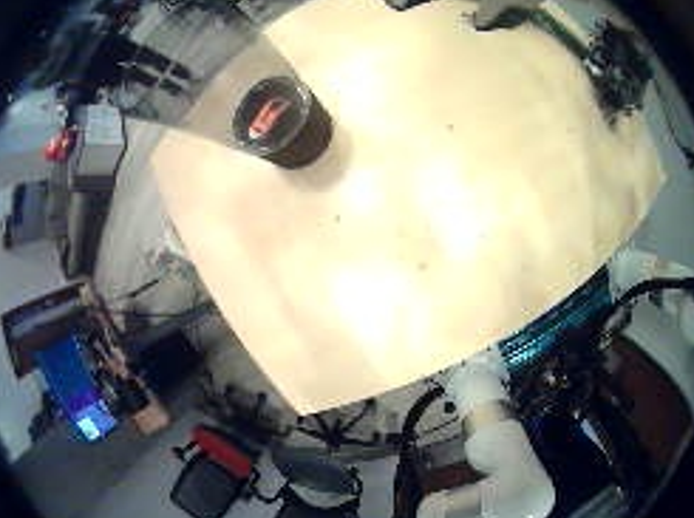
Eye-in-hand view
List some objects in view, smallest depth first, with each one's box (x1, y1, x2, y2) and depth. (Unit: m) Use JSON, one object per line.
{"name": "red object", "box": [249, 96, 292, 139], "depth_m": 0.166}
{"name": "black cup", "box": [232, 76, 331, 170], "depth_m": 0.181}

